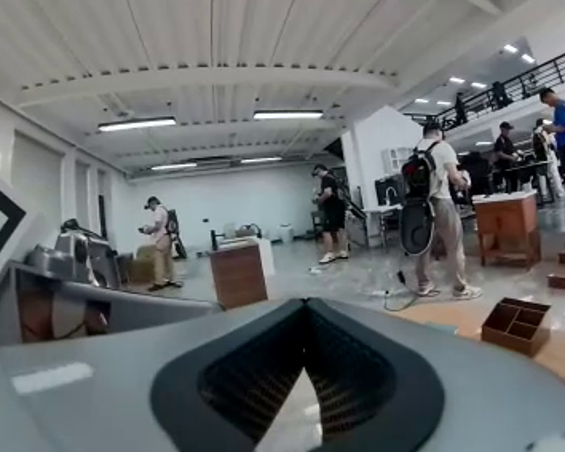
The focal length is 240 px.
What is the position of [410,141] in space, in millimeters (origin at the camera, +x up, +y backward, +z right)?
(1859, -4735, 2918)

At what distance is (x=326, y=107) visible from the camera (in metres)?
3.900

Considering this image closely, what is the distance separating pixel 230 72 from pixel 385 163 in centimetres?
367.1

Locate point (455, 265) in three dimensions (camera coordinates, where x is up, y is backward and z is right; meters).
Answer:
(-0.391, -1.759, 1.448)

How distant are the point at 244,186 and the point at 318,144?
1.856 metres

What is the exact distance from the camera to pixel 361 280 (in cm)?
287.6

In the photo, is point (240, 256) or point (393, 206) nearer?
point (240, 256)

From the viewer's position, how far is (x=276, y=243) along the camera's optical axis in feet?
17.616

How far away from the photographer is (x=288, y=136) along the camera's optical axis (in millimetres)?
4845

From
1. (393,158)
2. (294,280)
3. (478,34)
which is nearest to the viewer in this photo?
(478,34)

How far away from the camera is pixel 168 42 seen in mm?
1890

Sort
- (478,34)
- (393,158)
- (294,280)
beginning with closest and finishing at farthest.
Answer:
(478,34) → (294,280) → (393,158)

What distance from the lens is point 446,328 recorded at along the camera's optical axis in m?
0.798

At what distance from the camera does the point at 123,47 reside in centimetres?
179.9

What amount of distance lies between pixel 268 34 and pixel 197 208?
3.789 meters

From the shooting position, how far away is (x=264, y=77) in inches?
100.42

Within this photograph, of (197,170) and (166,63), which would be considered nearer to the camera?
(166,63)

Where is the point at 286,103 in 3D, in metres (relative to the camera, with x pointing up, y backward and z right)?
(2.040, -3.659, 0.039)

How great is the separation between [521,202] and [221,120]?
4.476 metres

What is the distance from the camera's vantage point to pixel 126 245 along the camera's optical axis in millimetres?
4910

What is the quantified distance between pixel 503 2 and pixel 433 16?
2.534ft

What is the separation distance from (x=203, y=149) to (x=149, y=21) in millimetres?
3223

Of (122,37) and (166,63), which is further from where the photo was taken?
(166,63)
